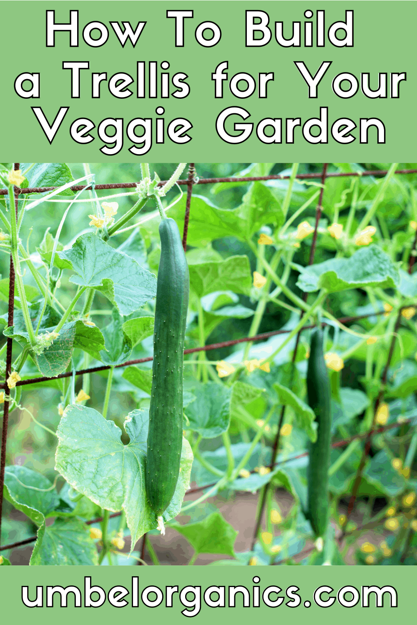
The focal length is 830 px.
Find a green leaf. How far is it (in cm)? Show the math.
Position in the image: (114, 466)
Edges: (62, 418), (172, 517)
Apparent size = sqrt((172 - 62)^2 + (517 - 418)^2) = 148 px
True size ≈ 12.8 cm
Distance = focal length * true size / apparent size = 830 * 12.8 / 148 = 71.8 cm
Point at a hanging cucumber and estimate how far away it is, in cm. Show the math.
Position in the image: (166, 371)
Edges: (161, 528), (174, 221)
Apparent size = sqrt((174 - 161)^2 + (528 - 221)^2) = 307 px
True size ≈ 26.4 cm
Distance = focal length * true size / apparent size = 830 * 26.4 / 307 = 71.4 cm
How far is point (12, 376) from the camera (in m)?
0.77
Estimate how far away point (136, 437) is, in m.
0.76
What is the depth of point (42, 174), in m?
0.77
